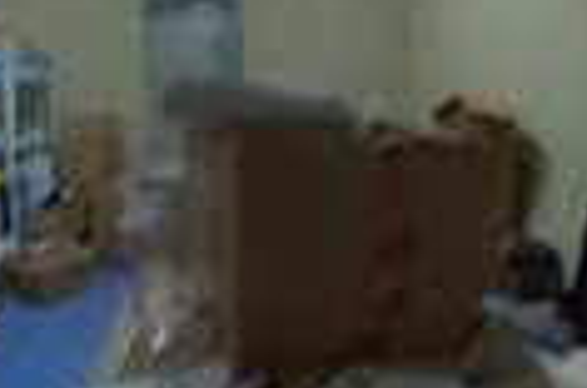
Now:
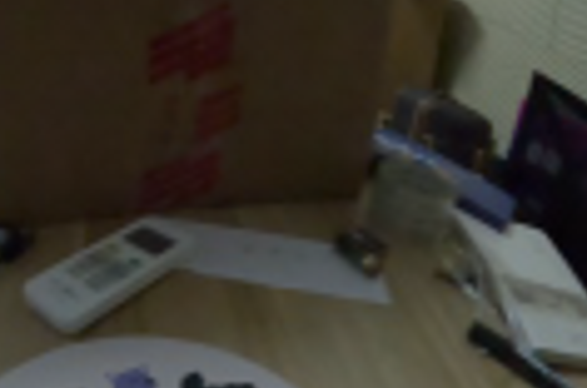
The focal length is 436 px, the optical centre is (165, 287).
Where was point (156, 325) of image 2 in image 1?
out of view
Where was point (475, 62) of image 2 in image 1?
[545, 195]
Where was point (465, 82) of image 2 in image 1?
[537, 215]
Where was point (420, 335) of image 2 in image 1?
out of view
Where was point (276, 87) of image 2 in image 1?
[429, 279]
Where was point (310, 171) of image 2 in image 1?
[444, 333]
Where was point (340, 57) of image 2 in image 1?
[466, 253]
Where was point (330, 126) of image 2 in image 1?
[458, 301]
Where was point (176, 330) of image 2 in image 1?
out of view
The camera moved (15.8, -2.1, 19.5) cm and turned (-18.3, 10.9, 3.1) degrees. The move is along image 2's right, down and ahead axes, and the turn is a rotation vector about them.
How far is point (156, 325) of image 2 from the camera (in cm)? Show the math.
Same point in image 1: out of view, so can't triangulate
Estimated depth ≈ 30.0 cm
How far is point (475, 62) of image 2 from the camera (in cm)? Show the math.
Same point in image 1: (545, 195)
Lens distortion: too large to triangulate
Estimated depth ≈ 147.6 cm
